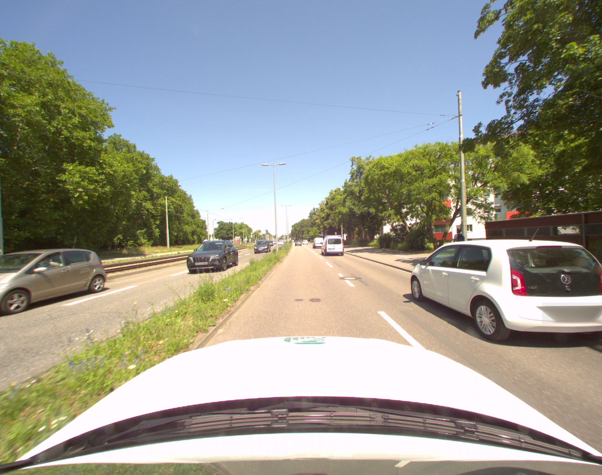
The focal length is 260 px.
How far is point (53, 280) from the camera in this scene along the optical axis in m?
7.40

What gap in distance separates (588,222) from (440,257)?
11922 mm

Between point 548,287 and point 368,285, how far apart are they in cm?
533

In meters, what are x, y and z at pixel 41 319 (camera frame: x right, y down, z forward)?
(-5.55, 1.75, 5.59)

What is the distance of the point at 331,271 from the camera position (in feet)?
40.2

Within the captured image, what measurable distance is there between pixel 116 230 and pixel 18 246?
37.7 ft

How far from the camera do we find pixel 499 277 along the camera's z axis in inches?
144

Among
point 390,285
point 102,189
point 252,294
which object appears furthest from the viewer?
point 102,189

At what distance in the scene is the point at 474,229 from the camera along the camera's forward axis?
137 ft

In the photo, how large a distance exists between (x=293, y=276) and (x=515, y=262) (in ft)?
26.1

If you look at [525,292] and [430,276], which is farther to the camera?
[430,276]

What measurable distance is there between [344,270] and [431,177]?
41.7 ft

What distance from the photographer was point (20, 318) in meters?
5.74

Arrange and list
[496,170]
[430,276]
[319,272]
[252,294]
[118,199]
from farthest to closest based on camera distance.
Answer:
[118,199] → [496,170] → [319,272] → [252,294] → [430,276]

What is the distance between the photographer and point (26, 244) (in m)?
32.3

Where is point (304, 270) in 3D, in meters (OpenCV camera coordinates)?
(0.18, 1.62, 12.98)

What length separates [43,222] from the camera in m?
27.2

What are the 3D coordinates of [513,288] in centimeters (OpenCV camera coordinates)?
(277, 66, 339)

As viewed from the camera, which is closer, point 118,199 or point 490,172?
point 490,172

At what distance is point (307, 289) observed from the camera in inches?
310

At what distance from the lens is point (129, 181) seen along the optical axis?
28.9m

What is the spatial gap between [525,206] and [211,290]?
104 feet

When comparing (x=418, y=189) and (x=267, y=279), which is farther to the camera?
(x=418, y=189)
